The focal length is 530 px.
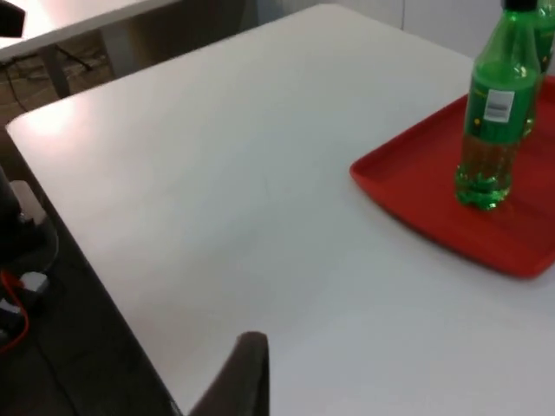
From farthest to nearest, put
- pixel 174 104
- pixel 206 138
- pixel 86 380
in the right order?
pixel 86 380 → pixel 174 104 → pixel 206 138

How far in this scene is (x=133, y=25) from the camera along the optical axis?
4.872 feet

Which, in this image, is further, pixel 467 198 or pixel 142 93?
pixel 142 93

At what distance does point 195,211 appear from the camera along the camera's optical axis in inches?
25.86

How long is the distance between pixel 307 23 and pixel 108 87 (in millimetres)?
402

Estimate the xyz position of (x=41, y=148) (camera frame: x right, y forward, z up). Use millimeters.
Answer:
(-353, 800, 112)

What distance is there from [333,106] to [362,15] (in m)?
0.338

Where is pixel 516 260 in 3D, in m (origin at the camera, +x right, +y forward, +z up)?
(0.247, 0.549, -0.038)

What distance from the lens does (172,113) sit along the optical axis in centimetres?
84.1

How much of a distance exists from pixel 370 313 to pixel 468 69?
1.702 feet

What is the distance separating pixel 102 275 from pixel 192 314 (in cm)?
12.5

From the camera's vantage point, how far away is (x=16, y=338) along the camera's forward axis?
4.786 ft

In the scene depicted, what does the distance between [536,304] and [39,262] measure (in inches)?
60.99

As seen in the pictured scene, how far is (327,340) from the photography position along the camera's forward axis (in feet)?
1.637

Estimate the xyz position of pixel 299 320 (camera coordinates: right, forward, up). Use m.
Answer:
(0.023, 0.519, -0.096)

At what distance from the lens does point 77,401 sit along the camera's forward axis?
1315 mm

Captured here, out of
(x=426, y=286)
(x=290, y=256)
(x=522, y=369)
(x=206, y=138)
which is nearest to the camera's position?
(x=522, y=369)

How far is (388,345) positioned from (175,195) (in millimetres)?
340

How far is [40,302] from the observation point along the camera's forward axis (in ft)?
5.122

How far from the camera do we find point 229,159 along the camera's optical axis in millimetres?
735

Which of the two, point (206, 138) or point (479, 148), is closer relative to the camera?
point (479, 148)

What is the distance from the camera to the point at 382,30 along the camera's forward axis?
0.986m

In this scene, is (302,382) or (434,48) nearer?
(302,382)
